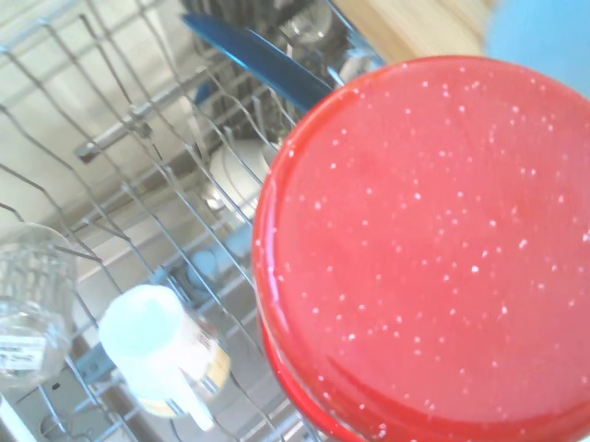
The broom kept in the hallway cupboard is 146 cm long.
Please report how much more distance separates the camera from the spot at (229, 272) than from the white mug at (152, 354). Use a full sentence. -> In this image, the spot at (229, 272) is behind the white mug at (152, 354) by roughly 4.7 in.
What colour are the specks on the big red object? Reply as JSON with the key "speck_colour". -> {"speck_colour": "white"}
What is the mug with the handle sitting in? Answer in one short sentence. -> The mug is sitting in a metal wire rack.
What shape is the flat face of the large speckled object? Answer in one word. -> Round
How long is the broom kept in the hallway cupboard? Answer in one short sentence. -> The broom is 146 cm long.
